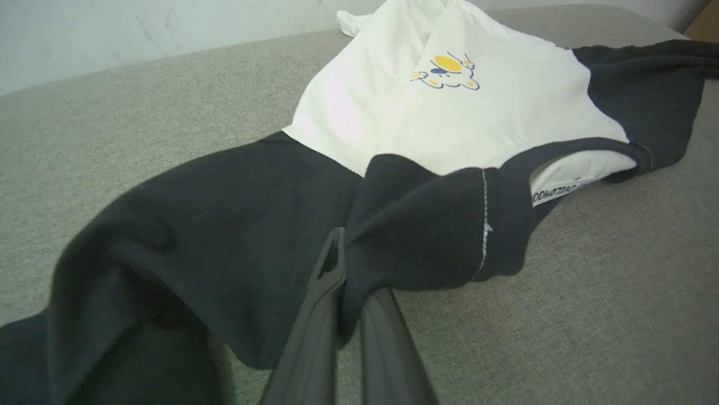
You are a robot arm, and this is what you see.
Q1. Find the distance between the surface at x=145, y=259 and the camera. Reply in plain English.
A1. It's about 12.2 cm away.

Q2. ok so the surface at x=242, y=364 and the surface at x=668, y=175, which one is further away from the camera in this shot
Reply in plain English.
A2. It would be the surface at x=668, y=175.

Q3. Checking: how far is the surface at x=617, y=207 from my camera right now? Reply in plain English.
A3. Its depth is about 18.0 cm.

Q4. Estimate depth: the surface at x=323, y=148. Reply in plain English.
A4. About 18.8 cm from the camera.

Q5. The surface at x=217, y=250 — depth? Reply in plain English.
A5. That's 14.2 cm.

